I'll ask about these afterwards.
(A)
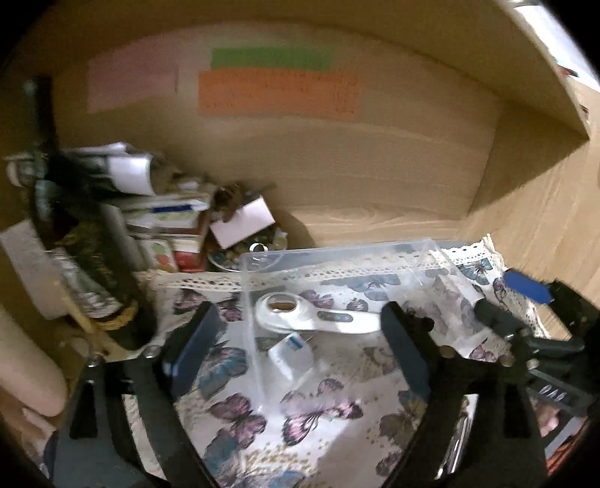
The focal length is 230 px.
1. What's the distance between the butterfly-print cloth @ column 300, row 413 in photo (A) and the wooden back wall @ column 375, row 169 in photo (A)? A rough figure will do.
0.34 metres
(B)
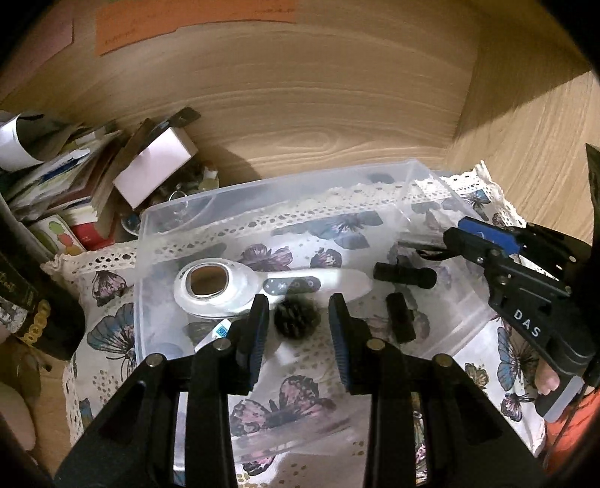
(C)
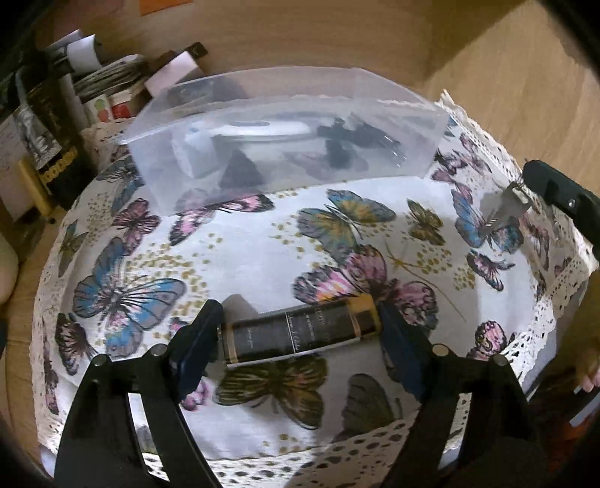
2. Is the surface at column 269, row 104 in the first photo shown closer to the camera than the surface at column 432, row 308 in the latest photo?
no
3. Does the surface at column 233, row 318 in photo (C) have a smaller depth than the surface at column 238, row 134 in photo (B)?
yes
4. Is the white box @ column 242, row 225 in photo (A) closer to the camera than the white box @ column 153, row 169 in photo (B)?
no
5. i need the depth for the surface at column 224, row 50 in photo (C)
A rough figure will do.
0.25 metres
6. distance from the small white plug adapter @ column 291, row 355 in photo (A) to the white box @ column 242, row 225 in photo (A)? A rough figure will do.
0.15 metres
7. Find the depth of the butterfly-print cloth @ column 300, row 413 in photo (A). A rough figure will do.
0.17 metres
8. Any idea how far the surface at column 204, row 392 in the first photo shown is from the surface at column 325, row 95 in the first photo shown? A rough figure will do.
0.37 metres
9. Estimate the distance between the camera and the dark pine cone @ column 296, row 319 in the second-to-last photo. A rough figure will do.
0.16 metres
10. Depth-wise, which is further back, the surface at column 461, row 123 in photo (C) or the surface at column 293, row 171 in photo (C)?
the surface at column 461, row 123 in photo (C)
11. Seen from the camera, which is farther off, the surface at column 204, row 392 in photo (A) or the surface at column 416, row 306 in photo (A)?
the surface at column 416, row 306 in photo (A)
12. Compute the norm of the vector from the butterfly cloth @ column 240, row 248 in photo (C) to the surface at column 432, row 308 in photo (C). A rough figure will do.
0.13 metres
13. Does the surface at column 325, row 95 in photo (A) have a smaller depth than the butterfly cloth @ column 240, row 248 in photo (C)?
no
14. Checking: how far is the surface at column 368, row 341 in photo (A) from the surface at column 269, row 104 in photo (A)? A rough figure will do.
0.31 metres
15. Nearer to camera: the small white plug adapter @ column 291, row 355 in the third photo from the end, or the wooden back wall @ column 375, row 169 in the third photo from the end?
the small white plug adapter
